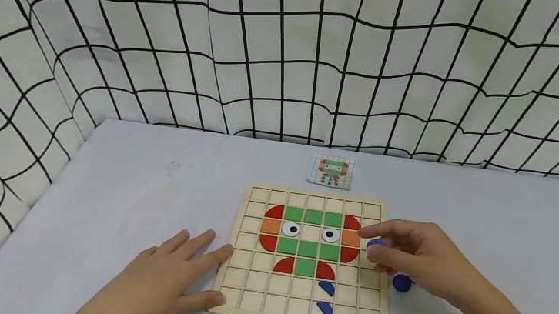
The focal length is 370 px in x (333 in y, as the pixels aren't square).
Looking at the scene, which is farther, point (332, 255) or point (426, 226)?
point (332, 255)

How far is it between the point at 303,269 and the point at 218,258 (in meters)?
0.11

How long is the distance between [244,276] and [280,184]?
17.4 centimetres

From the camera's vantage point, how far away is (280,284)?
0.48 meters

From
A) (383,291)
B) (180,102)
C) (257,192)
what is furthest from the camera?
(180,102)

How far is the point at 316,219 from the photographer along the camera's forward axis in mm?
554

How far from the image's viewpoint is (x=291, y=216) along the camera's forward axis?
556 mm

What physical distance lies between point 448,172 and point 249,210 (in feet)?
1.16

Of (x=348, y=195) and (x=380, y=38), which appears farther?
(x=348, y=195)

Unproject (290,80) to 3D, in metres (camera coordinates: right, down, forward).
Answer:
(0.018, -0.135, 0.600)

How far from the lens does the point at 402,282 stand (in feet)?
1.57

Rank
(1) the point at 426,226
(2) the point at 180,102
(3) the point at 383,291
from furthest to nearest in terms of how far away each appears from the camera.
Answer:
(2) the point at 180,102, (3) the point at 383,291, (1) the point at 426,226

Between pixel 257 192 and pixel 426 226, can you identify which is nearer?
pixel 426 226

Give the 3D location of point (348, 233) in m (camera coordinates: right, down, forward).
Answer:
(0.100, 0.124, 0.537)

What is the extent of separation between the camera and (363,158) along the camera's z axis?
0.66 meters

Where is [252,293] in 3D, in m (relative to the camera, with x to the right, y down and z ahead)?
(-0.034, 0.192, 0.475)

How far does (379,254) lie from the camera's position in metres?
0.43

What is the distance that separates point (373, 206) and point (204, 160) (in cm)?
29.2

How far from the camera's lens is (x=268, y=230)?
538 millimetres

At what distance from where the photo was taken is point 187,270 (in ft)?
1.42

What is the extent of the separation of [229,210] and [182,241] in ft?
0.28

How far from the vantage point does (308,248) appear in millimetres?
520

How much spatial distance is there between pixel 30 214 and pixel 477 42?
0.66 m
